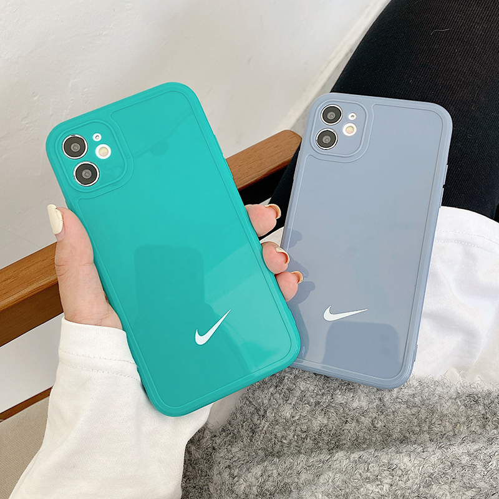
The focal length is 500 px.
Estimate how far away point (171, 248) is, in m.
0.242
